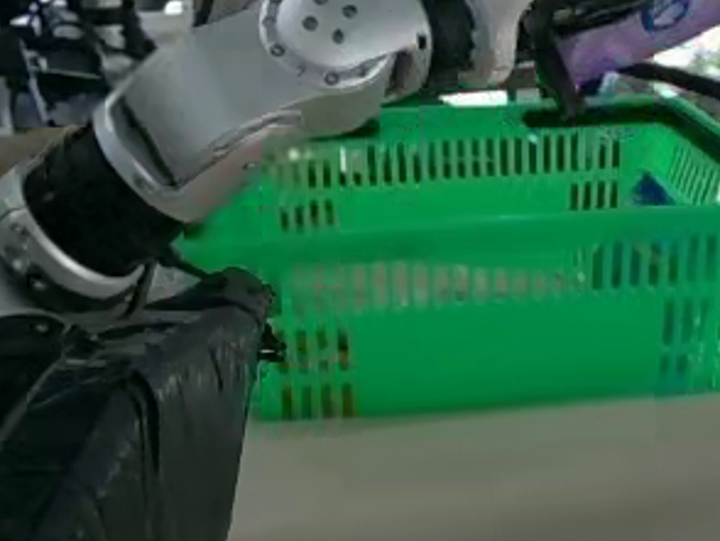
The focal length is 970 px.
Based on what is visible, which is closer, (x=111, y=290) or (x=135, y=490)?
(x=135, y=490)

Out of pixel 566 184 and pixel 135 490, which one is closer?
pixel 135 490

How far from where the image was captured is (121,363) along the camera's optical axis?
0.08 metres

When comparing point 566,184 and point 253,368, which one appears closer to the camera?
point 253,368

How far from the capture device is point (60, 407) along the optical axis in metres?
0.07

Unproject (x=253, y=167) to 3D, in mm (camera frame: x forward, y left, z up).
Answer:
(376, 40, 39)

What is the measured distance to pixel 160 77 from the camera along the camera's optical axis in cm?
36.6

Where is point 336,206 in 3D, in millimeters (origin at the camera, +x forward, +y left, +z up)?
(790, 17, 52)

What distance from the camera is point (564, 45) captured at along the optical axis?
0.38 meters

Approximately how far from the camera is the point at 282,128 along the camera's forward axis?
362mm

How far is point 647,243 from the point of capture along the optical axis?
1.909ft

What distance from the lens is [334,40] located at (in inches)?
13.98

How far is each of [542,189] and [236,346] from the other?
0.73 m

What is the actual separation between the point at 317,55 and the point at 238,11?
4.1 centimetres

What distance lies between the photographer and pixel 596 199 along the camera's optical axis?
0.80m

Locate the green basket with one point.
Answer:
(498,272)

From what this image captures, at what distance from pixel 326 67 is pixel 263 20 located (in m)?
0.03

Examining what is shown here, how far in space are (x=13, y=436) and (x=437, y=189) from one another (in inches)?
28.81
